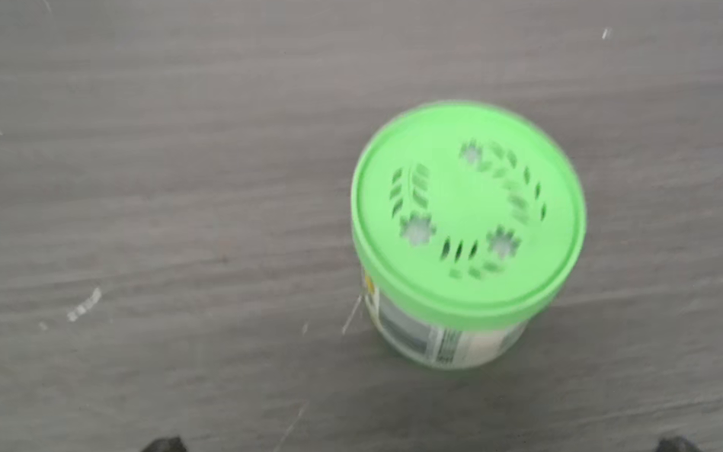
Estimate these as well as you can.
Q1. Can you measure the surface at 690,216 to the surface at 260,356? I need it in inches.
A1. 7.2 inches

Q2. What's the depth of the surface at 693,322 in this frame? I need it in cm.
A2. 18.2 centimeters

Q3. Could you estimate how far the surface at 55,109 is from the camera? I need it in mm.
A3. 244 millimeters

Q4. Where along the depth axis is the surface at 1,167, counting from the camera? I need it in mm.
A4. 228 millimeters

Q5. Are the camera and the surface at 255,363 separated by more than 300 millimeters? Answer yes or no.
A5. no

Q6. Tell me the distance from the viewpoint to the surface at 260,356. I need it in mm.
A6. 184 millimeters

